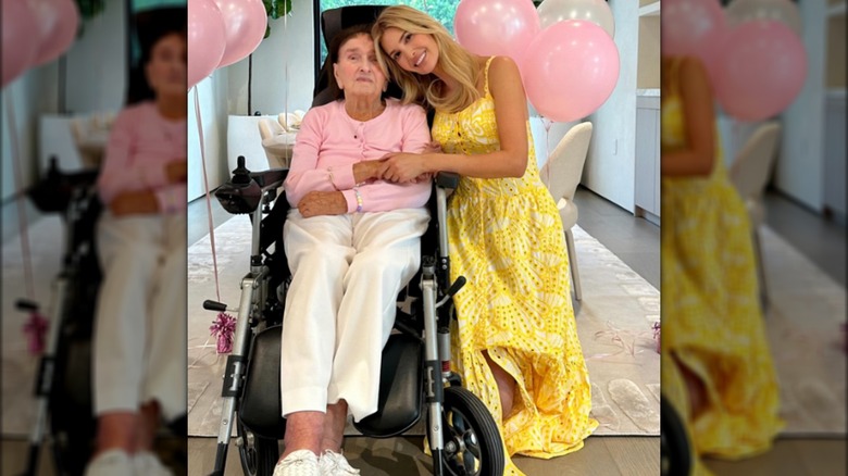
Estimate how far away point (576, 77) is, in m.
2.213
